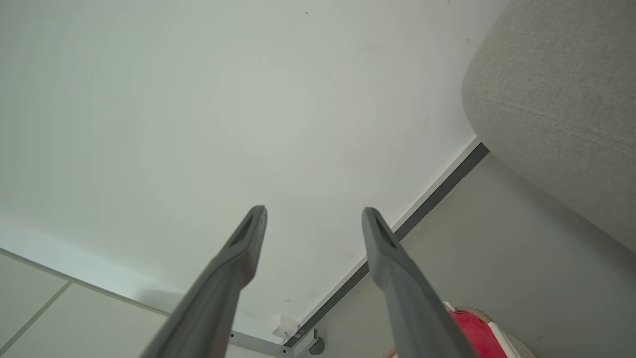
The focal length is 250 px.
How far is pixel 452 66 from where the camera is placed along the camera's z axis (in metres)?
0.559

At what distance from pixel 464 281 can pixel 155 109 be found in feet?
2.852

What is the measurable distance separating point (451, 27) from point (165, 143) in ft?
2.475

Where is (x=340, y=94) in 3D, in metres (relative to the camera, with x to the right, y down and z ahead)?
(0.055, -0.253, 0.593)

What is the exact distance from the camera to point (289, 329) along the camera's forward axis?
1039 millimetres

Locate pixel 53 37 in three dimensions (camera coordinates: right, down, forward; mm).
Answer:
(-606, -370, 514)

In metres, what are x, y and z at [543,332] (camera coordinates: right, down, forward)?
(0.390, 0.233, 0.397)

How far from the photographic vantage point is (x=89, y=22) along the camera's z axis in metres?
0.503

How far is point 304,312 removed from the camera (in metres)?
1.050

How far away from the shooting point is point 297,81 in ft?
1.898

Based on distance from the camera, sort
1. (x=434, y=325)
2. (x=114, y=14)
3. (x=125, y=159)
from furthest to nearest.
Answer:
(x=125, y=159) → (x=114, y=14) → (x=434, y=325)

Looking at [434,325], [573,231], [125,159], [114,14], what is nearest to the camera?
[434,325]

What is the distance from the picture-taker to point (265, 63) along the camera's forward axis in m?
0.558

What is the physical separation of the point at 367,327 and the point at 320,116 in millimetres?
672

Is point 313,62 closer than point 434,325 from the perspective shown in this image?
No

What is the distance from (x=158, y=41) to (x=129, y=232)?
2.058 ft

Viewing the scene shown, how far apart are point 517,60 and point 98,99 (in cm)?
85.0

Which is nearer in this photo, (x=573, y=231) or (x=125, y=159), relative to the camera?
(x=573, y=231)

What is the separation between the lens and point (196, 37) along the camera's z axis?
52.8 centimetres

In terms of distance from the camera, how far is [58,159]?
0.675 m

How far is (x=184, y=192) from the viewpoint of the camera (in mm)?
738

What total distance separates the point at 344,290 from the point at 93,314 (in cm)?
77.6

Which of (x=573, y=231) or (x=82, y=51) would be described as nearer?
(x=573, y=231)
